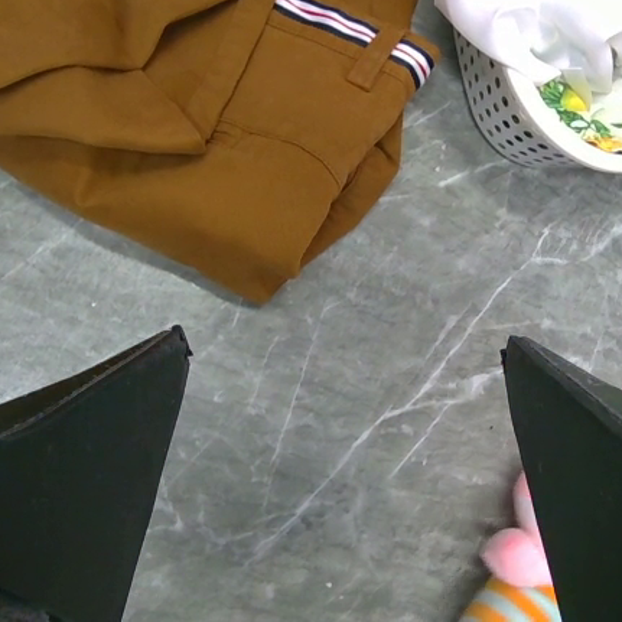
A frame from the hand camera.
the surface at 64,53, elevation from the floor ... 4 inches.
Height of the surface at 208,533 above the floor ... 0 inches.
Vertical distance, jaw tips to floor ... 7 inches.
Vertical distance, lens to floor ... 13 inches.
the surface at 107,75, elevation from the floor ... 3 inches.
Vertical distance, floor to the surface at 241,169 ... 3 inches.
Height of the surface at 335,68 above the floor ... 2 inches.
